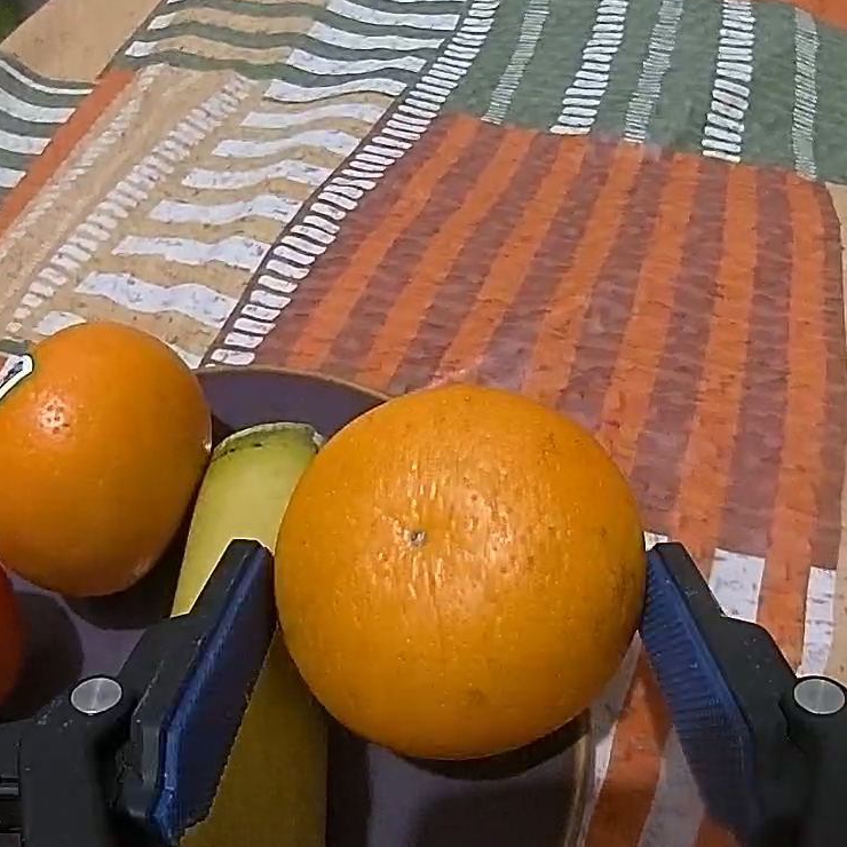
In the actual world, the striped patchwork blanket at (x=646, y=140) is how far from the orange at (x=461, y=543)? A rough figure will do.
About 23 cm

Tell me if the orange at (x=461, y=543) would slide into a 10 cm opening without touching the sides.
Yes

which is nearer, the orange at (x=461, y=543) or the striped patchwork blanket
The orange

